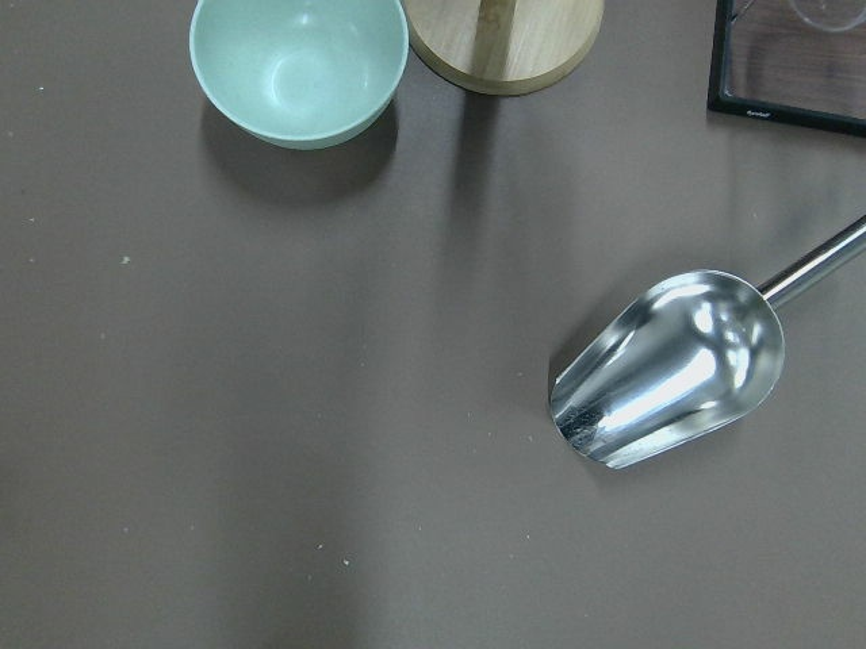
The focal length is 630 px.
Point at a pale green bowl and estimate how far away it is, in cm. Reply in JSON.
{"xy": [302, 73], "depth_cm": 43.1}
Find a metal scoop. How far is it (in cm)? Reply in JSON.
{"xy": [690, 358], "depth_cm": 40.4}
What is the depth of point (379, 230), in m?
0.43
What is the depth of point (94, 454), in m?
0.40
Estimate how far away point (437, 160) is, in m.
0.44
